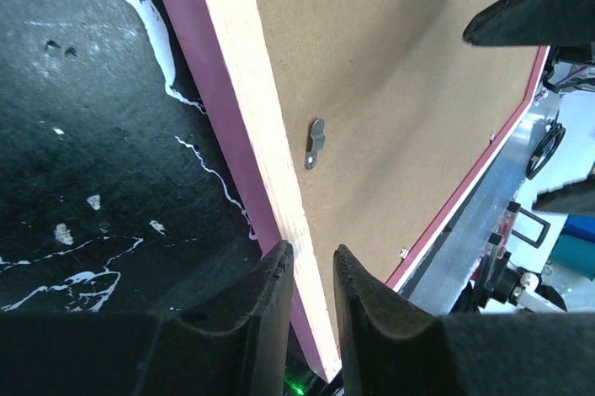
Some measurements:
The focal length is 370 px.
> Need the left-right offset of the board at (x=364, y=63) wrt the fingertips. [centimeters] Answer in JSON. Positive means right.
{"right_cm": 2.5}
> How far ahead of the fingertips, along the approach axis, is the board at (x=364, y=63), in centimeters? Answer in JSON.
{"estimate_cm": 7.9}
